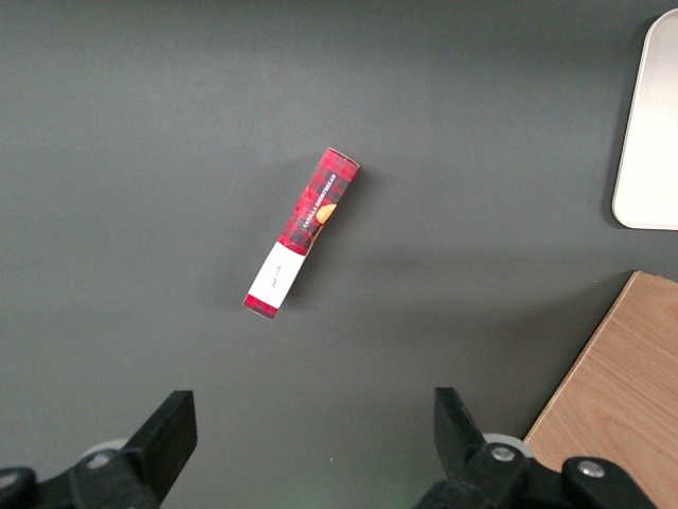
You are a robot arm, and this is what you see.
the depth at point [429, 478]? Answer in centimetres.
70.4 cm
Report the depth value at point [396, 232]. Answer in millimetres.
553 mm
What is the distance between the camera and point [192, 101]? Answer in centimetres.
50.8 cm
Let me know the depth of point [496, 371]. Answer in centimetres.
61.2 cm
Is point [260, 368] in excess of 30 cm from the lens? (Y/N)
Y
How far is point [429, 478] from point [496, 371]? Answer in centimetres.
24.3 cm
